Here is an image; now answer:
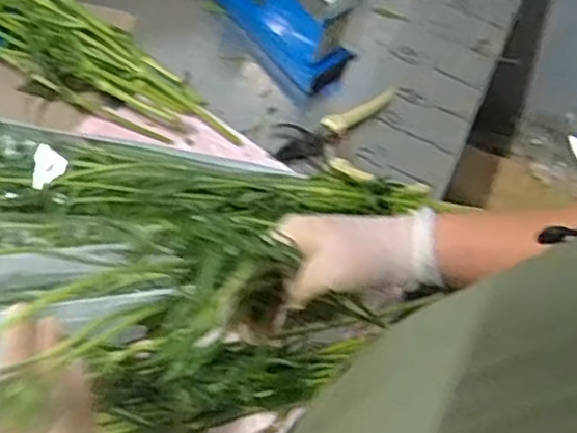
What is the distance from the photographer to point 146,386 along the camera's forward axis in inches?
22.01

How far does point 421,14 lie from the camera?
802 mm

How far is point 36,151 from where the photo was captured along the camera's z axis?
628 millimetres

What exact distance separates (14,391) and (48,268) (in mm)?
326

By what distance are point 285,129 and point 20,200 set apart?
0.278 metres

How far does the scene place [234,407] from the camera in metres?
0.581

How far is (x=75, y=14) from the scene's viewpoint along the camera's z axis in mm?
707

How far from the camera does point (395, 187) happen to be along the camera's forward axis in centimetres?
68.8

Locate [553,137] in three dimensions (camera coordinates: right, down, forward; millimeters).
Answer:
(490, -148, 1377)

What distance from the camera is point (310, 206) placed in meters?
0.670

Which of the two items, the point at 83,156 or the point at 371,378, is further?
the point at 83,156

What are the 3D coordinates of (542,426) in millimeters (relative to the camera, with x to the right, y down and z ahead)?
(74, 62, 216)

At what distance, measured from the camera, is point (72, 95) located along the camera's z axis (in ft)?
2.268

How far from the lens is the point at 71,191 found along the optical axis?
636 millimetres

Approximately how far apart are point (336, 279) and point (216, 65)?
0.381 metres

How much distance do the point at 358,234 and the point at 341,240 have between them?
1.2cm

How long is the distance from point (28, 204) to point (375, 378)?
0.415 metres

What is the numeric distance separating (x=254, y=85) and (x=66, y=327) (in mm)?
343

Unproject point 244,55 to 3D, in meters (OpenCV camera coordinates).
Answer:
(-0.051, -0.177, 0.770)
